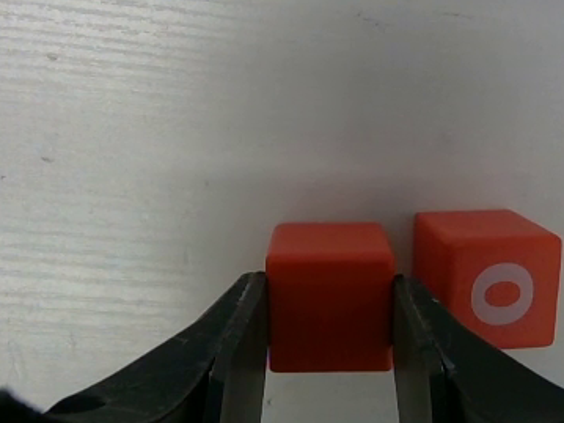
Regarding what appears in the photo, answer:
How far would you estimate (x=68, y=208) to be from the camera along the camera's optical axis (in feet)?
0.54

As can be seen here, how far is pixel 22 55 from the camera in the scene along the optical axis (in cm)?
15.5

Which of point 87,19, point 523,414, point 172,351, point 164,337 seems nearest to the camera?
point 523,414

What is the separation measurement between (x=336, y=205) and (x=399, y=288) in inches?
1.68

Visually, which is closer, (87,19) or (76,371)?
(87,19)

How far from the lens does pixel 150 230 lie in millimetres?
167

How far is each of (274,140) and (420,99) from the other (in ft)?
0.13

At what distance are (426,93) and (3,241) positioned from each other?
117 mm

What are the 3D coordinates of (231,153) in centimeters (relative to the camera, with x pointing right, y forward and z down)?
(-1.3, 16.3, -1.5)

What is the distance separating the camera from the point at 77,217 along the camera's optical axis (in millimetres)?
165

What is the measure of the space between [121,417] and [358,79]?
0.12 meters

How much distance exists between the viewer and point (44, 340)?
17.2 cm

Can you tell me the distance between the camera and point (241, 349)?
10.7cm

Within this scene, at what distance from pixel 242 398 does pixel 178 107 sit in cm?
8.1

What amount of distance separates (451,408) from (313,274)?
0.228ft

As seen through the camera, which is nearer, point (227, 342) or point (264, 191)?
point (227, 342)

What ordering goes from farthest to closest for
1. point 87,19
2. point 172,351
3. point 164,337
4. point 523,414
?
point 164,337 > point 87,19 > point 172,351 > point 523,414

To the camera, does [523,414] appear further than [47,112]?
No

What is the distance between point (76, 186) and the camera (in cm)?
16.3

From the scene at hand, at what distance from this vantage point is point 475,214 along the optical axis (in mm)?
165

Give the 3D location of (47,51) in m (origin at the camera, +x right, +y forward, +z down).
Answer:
(-0.057, 0.155, -0.039)

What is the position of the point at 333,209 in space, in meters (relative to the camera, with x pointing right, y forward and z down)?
(0.014, 0.168, 0.000)

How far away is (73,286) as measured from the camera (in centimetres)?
16.9
